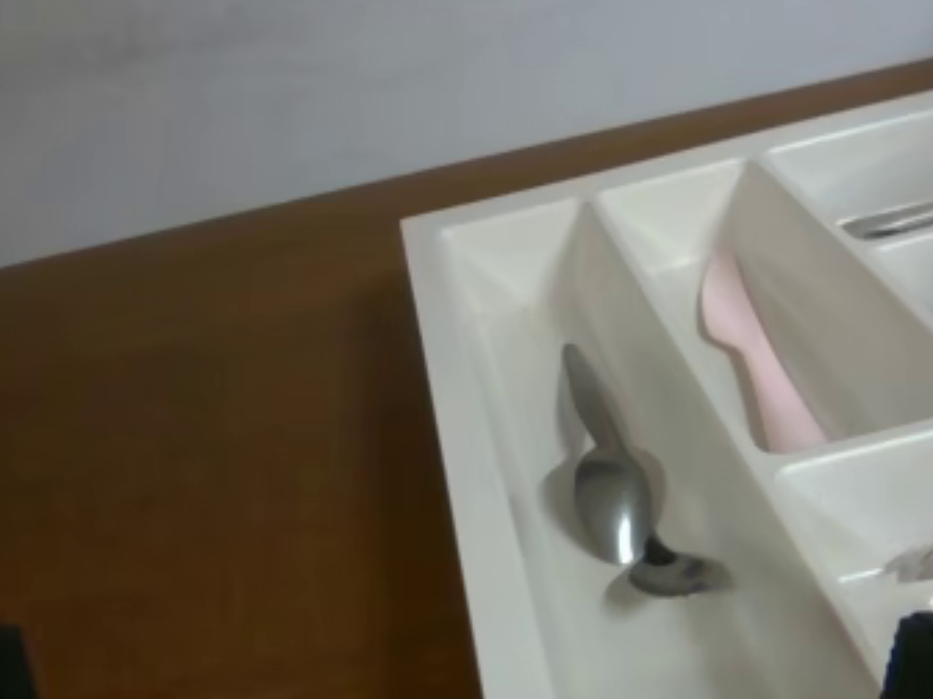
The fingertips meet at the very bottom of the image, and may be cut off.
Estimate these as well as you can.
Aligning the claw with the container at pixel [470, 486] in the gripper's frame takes 0.1 inches to the right and 3.7 inches down.
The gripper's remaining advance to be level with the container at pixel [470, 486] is 6.6 inches.
